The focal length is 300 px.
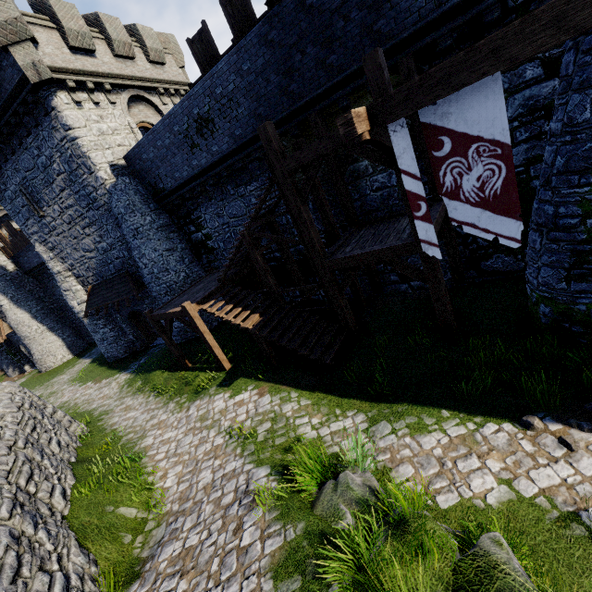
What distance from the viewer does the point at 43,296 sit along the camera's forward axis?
91.2 feet

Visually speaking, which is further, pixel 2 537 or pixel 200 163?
pixel 200 163

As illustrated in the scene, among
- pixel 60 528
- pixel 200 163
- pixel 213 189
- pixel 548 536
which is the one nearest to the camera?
pixel 548 536

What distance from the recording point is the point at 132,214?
15.1 m

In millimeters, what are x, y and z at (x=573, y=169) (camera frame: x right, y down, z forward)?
(5016, -2286, 5359)

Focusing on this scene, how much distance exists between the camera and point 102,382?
18.5 metres

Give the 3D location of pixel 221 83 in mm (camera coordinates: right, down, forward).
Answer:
(-2718, -7749, 10805)

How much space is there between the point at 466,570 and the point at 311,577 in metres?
1.90

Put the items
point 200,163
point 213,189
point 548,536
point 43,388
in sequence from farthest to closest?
point 43,388
point 213,189
point 200,163
point 548,536

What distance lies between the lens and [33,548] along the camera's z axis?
16.5 ft

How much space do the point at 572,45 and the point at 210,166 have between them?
11726mm

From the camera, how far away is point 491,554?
3223 millimetres

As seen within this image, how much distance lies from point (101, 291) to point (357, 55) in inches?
733

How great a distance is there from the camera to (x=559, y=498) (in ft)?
14.0

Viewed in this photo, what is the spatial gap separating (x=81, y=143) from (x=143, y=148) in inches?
111

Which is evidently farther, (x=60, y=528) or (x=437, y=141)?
(x=60, y=528)

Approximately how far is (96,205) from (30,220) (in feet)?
20.6

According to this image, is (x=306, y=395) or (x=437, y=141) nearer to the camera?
(x=437, y=141)

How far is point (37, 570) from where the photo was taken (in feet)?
15.3

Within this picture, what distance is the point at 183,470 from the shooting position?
26.6ft

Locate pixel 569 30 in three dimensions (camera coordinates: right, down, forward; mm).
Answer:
(3026, -2944, 3277)

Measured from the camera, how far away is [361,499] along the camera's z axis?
4602mm

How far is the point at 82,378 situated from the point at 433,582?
2420 cm
